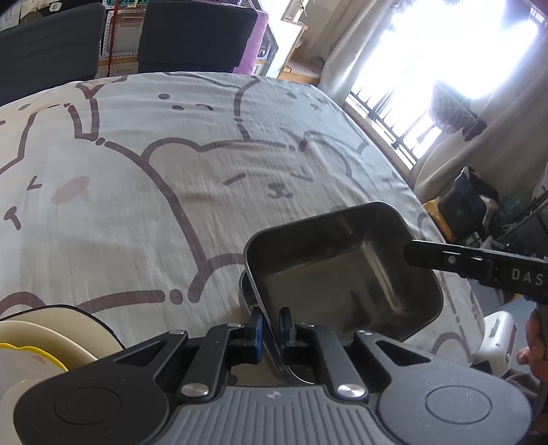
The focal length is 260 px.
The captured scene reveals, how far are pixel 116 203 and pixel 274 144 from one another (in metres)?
0.25

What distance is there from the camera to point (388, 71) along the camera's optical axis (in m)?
2.25

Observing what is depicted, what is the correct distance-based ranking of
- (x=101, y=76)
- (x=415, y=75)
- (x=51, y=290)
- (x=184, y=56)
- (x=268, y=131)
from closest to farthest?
(x=51, y=290) → (x=268, y=131) → (x=184, y=56) → (x=101, y=76) → (x=415, y=75)

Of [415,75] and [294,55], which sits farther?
[294,55]

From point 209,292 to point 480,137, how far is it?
2096 mm

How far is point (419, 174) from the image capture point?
2.05 metres

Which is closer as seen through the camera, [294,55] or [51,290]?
[51,290]

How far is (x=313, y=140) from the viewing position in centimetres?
44.9

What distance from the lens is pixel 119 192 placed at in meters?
0.25

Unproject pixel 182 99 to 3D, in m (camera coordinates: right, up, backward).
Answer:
(-0.150, 0.210, -0.390)

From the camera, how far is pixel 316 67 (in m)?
2.57

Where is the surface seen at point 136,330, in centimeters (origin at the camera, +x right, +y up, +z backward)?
(-11.5, -8.7, -18.5)

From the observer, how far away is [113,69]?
1403mm

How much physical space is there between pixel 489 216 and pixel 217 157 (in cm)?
183.7

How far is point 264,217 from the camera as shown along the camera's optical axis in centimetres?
30.7

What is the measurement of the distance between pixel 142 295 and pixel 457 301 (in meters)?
0.47

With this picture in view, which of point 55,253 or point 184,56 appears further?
point 184,56

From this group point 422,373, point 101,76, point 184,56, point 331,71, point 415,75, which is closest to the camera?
point 422,373

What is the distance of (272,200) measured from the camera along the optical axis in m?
0.33

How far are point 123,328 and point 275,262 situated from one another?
0.14 metres

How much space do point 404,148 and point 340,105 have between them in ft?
2.71

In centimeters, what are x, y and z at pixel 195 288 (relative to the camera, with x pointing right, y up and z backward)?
(-7.1, -5.9, -22.8)

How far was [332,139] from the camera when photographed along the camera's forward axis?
483 millimetres
